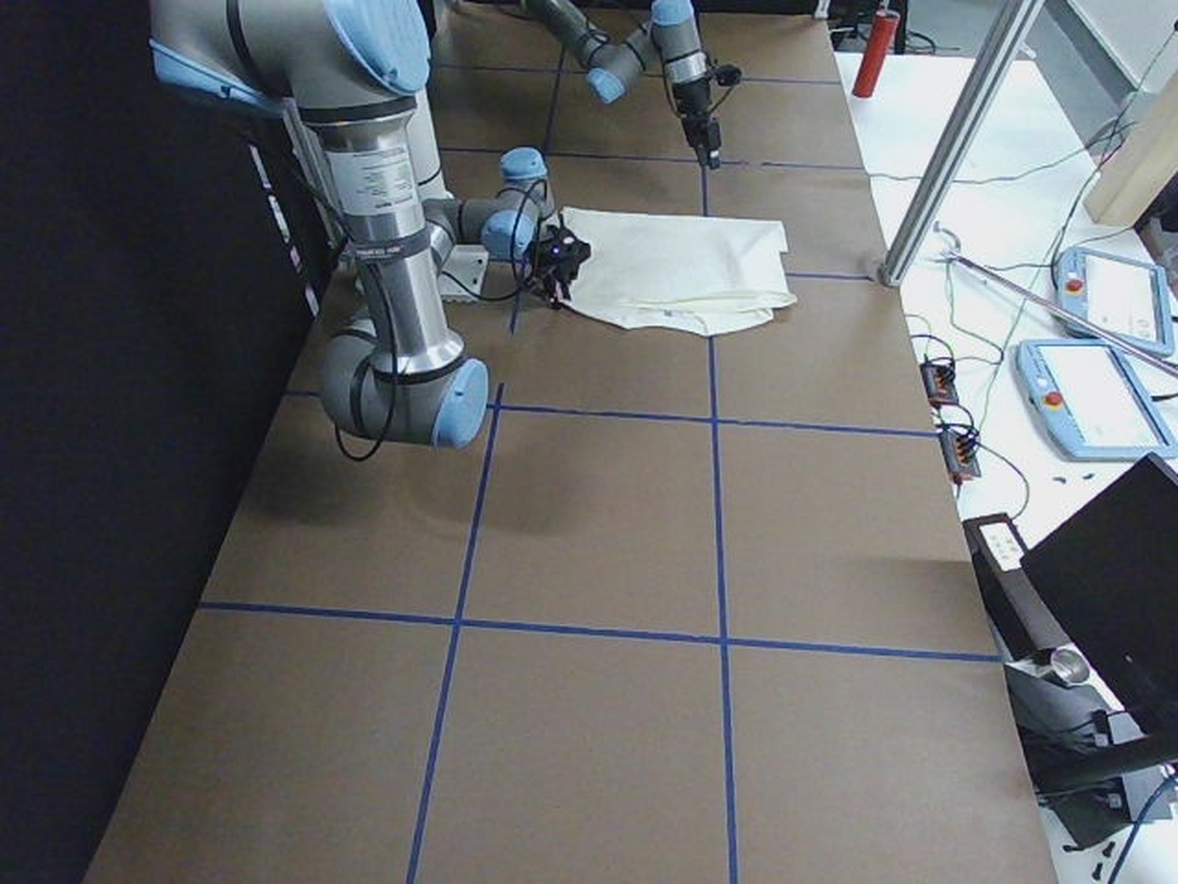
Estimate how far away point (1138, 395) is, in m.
1.38
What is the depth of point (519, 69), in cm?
195.1
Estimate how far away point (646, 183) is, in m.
1.64
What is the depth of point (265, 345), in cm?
127.9
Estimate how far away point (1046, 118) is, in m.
2.00
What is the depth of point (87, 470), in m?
0.84
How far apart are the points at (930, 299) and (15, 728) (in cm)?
176.0
